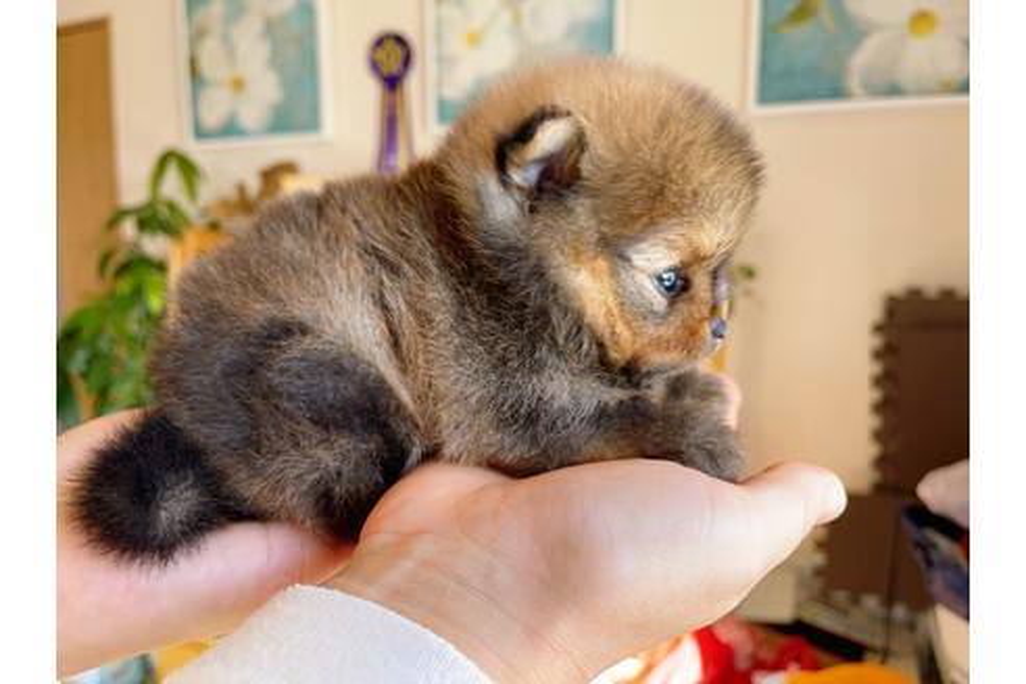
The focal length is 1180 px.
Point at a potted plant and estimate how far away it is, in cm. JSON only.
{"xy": [124, 301], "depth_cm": 203.6}
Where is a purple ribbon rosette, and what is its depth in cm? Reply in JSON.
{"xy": [393, 101], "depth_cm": 227.5}
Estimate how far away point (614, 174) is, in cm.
85.1
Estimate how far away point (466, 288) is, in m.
0.856
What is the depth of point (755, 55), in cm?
188.6
